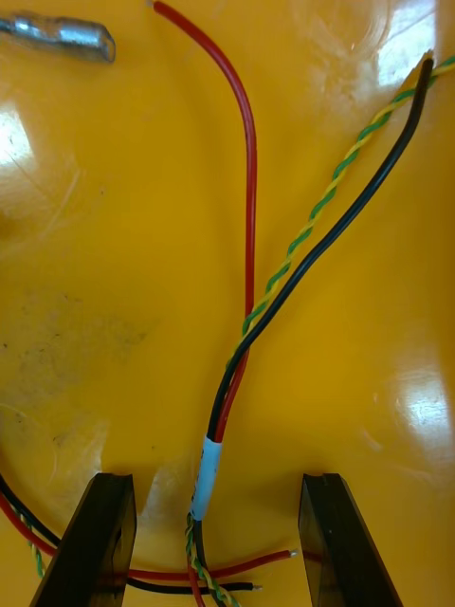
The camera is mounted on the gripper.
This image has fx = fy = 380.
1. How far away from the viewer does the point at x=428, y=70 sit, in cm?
7.1
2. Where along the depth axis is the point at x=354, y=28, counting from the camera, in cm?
7.1
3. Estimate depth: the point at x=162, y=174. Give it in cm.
7.9
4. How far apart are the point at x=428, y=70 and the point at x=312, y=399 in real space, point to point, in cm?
7.5
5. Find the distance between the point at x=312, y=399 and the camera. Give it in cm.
9.5
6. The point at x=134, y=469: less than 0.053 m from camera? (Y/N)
N
